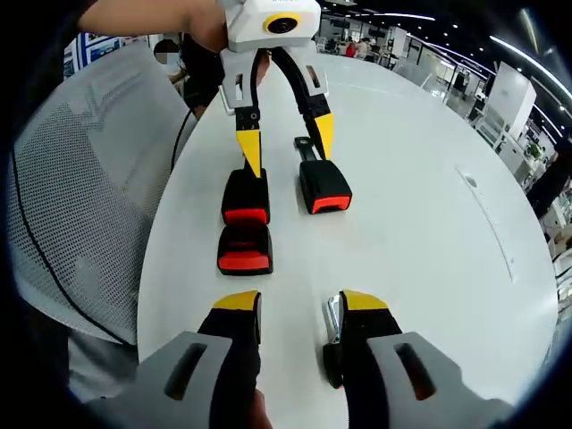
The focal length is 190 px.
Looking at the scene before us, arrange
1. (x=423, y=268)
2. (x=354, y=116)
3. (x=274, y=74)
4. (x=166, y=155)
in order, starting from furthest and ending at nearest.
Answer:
1. (x=274, y=74)
2. (x=354, y=116)
3. (x=166, y=155)
4. (x=423, y=268)

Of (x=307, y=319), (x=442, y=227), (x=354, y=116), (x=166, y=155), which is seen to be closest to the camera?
(x=307, y=319)

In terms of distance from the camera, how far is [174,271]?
17.1 centimetres

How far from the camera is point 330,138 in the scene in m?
0.18

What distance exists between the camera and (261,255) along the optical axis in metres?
0.16

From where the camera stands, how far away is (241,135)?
0.16m

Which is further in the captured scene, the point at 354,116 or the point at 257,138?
the point at 354,116

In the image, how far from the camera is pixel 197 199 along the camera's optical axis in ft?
0.75

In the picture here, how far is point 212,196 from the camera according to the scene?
0.23 m

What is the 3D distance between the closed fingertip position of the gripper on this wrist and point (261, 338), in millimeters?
59

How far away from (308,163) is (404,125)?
0.37 m

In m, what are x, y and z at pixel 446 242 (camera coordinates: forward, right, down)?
(0.207, 0.226, 0.040)

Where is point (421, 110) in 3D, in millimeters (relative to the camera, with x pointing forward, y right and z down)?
(516, 496, -399)

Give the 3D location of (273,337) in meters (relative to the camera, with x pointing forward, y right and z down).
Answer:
(0.144, -0.016, 0.109)

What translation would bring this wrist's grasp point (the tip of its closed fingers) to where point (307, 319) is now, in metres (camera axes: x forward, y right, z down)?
(0.029, 0.010, 0.034)

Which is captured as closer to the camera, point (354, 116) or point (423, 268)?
point (423, 268)

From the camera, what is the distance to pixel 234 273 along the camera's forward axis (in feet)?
0.55

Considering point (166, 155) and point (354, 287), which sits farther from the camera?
point (166, 155)

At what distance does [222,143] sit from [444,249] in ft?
1.29

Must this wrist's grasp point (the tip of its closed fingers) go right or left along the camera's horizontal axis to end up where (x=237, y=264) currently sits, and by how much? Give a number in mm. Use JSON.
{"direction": "left", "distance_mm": 51}

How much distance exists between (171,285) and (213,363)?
15.3 cm

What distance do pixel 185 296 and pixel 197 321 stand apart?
1.15 inches

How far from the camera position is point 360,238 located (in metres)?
0.21

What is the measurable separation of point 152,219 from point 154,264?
89 mm

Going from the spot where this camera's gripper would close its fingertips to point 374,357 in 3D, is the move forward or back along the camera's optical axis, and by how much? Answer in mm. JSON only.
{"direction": "back", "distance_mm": 76}

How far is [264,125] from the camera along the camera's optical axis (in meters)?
0.34

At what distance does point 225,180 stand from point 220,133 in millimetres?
139
